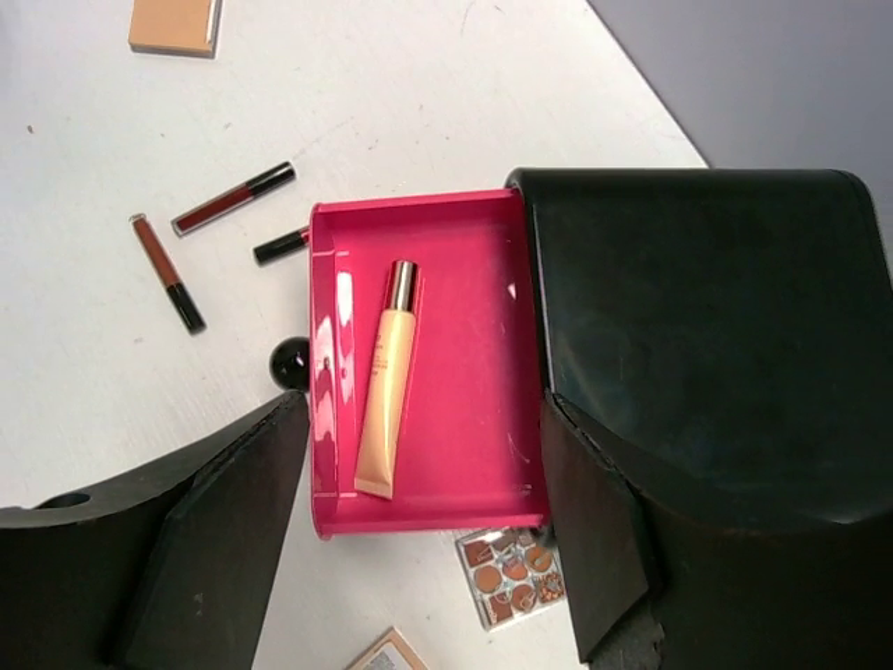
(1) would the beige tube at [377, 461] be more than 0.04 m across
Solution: no
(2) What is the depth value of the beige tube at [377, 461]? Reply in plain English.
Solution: Relative to the camera, the beige tube at [377, 461] sits at a depth of 0.278 m.
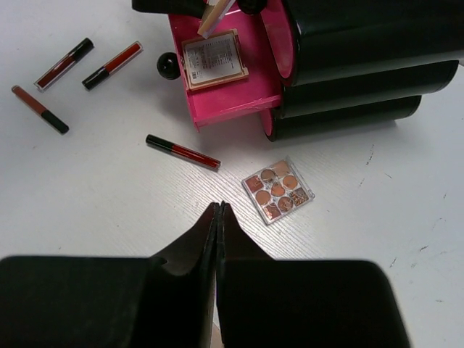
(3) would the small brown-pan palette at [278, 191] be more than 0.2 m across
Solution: no
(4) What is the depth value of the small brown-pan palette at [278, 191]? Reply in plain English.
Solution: Relative to the camera, the small brown-pan palette at [278, 191] sits at a depth of 0.363 m.
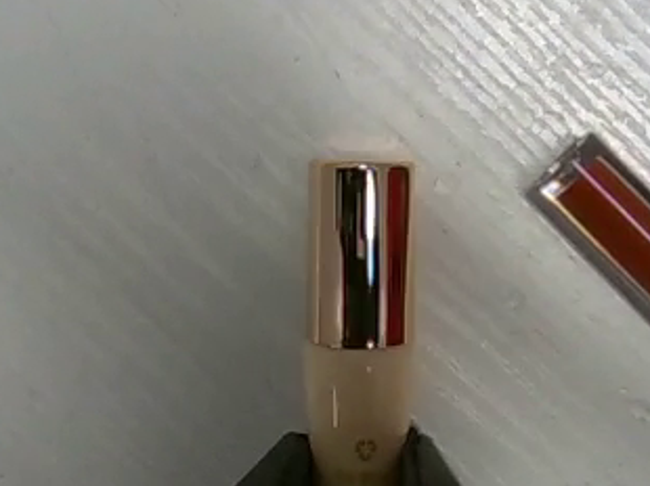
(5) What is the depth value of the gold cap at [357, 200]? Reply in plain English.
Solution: Relative to the camera, the gold cap at [357, 200] sits at a depth of 0.131 m.
